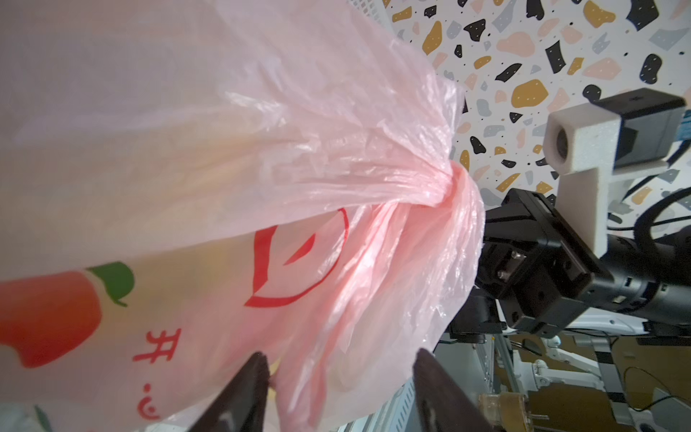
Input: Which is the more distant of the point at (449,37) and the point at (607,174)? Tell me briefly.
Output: Farther: the point at (449,37)
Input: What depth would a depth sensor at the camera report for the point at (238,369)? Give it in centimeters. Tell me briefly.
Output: Around 8.8 cm.
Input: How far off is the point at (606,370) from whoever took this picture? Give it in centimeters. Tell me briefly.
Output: Roughly 59.6 cm.
